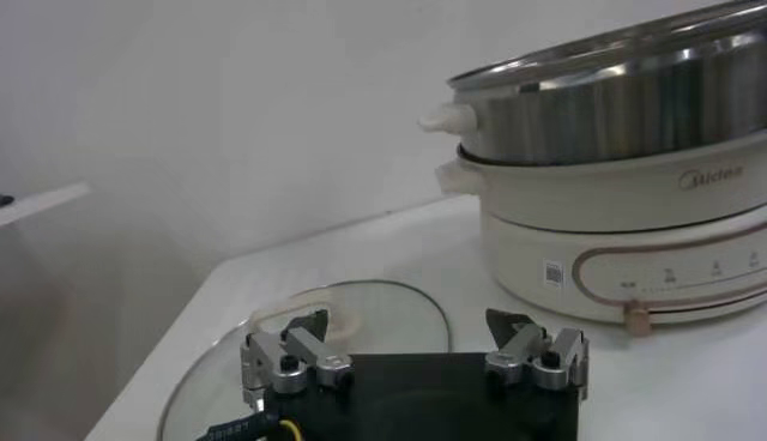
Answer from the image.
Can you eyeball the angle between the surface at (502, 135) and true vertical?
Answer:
4°.
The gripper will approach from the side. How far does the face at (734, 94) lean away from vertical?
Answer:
1°.
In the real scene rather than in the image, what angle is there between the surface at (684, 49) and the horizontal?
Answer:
83°.
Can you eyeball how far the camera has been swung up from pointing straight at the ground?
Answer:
70°.
